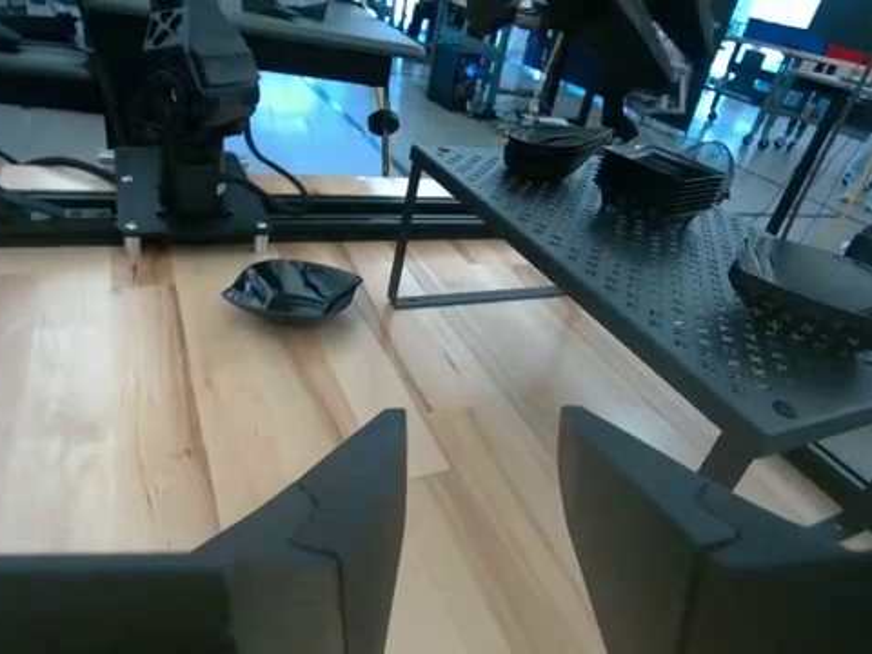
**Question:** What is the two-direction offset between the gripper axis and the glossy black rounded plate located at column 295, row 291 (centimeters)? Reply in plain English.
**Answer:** Aligning the claw with the glossy black rounded plate located at column 295, row 291 in the tool frame takes 11.4 centimeters left and 7.2 centimeters down.

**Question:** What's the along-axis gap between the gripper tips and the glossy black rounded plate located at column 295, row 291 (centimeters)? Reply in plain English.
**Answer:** Counting only the direction the gripper points, the glossy black rounded plate located at column 295, row 291 is ahead of the jaw tips by 33.1 centimeters.

